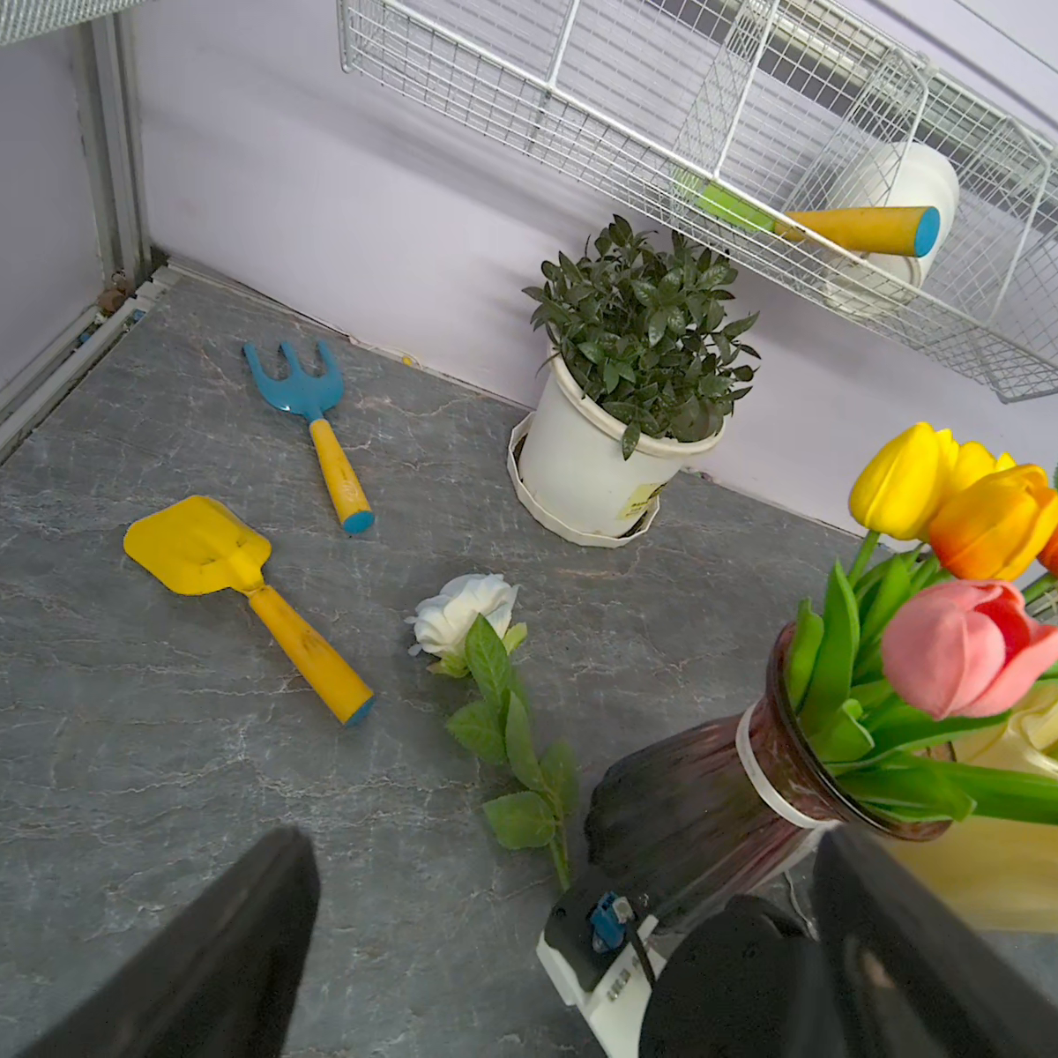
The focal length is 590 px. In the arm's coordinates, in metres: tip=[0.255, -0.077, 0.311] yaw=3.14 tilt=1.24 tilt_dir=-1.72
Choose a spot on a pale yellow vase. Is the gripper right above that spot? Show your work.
Pale yellow vase: at (1020, 875)
Where the gripper would land: (321, 1025)
Offset right in the picture ≈ 0.308 m
Offset up in the picture ≈ 0.051 m
Picture right, in the arm's axes = (cos(yaw), sin(yaw)) = (cos(3.14), sin(3.14)) = (-1.000, 0.002)
Picture up, in the arm's axes = (-sin(yaw), cos(yaw)) = (-0.002, -1.000)
Move = offset right · picture right + offset up · picture up = 0.308 · (-1.000, 0.002) + 0.051 · (-0.002, -1.000) = (-0.308, -0.050) m
Goal = tip + move = (0.255, -0.077) + (-0.308, -0.050) = (-0.053, -0.127) m
Distance to move = √((-0.308)² + (-0.050)²) = 0.312 m
Lined up (within 0.02 m)? 0.312 ≥ 0.02, so no
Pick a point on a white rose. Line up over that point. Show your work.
White rose: at (473, 597)
Where the gripper would land: (321, 1025)
Offset right in the picture ≈ 0.040 m
Offset up in the picture ≈ 0.214 m
Picture right, in the arm's axes = (cos(yaw), sin(yaw)) = (cos(3.14), sin(3.14)) = (-1.000, 0.002)
Picture up, in the arm's axes = (-sin(yaw), cos(yaw)) = (-0.002, -1.000)
Move = offset right · picture right + offset up · picture up = 0.040 · (-1.000, 0.002) + 0.214 · (-0.002, -1.000) = (-0.040, -0.214) m
Goal = tip + move = (0.255, -0.077) + (-0.040, -0.214) = (0.215, -0.291) m
Distance to move = √((-0.040)² + (-0.214)²) = 0.218 m
Lined up before the move (within 0.02 m)? 0.218 ≥ 0.02, so no
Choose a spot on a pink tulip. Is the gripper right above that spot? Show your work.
Pink tulip: at (967, 651)
Where the gripper would land: (321, 1025)
Offset right in the picture ≈ 0.122 m
Offset up in the picture ≈ 0.059 m
Picture right, in the arm's axes = (cos(yaw), sin(yaw)) = (cos(3.14), sin(3.14)) = (-1.000, 0.002)
Picture up, in the arm's axes = (-sin(yaw), cos(yaw)) = (-0.002, -1.000)
Move = offset right · picture right + offset up · picture up = 0.122 · (-1.000, 0.002) + 0.059 · (-0.002, -1.000) = (-0.122, -0.059) m
Goal = tip + move = (0.255, -0.077) + (-0.122, -0.059) = (0.133, -0.136) m
Distance to move = √((-0.122)² + (-0.059)²) = 0.136 m
Lined up (within 0.02 m)? 0.136 ≥ 0.02, so no
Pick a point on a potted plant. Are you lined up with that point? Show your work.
Potted plant: at (644, 387)
Where the gripper would land: (321, 1025)
Offset right in the picture ≈ 0.131 m
Offset up in the picture ≈ 0.355 m
Picture right, in the arm's axes = (cos(yaw), sin(yaw)) = (cos(3.14), sin(3.14)) = (-1.000, 0.002)
Picture up, in the arm's axes = (-sin(yaw), cos(yaw)) = (-0.002, -1.000)
Move = offset right · picture right + offset up · picture up = 0.131 · (-1.000, 0.002) + 0.355 · (-0.002, -1.000) = (-0.132, -0.355) m
Goal = tip + move = (0.255, -0.077) + (-0.132, -0.355) = (0.123, -0.432) m
Distance to move = √((-0.132)² + (-0.355)²) = 0.379 m
Lined up (within 0.02 m)? 0.379 ≥ 0.02, so no
